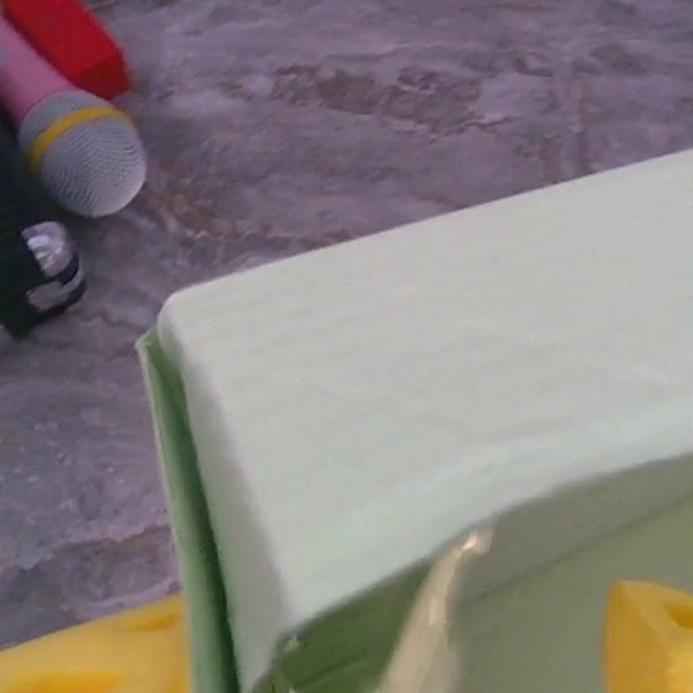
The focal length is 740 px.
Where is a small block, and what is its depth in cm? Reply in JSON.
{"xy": [64, 32], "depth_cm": 35.3}
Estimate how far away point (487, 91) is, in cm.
43.6
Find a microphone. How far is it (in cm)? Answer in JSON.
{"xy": [36, 94], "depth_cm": 32.9}
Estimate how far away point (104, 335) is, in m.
0.34
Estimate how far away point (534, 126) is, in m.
0.43
